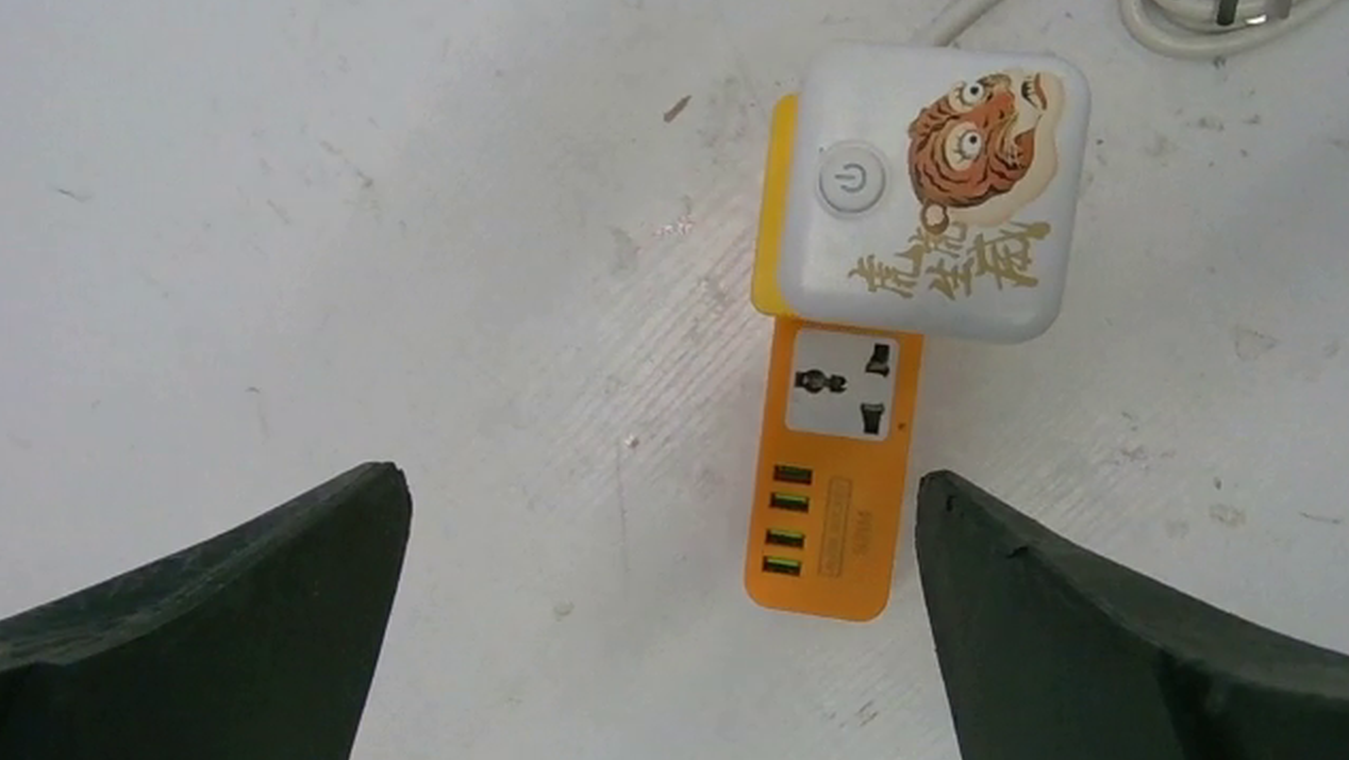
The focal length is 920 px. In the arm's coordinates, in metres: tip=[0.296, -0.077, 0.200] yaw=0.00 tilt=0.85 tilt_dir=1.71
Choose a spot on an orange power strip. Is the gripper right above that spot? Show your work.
Orange power strip: pixel (843, 380)
Where the gripper would land: (754, 408)
Error right in the picture: about 0.030 m
Error up in the picture: about 0.010 m
Picture right, in the arm's axes = (cos(yaw), sin(yaw)) = (cos(0.00), sin(0.00)) = (1.000, 0.000)
Picture up, in the arm's axes = (-sin(yaw), cos(yaw)) = (0.000, 1.000)
Move = error right * picture right + error up * picture up = 0.030 * (1.000, 0.000) + 0.010 * (0.000, 1.000) = (0.030, 0.010) m
Target = tip + move = (0.296, -0.077) + (0.030, 0.010) = (0.326, -0.067) m
Distance to move = sqrt(0.030^2 + 0.010^2) = 0.032 m
Lined up (within 0.02 m)? 0.032 >= 0.02, so no
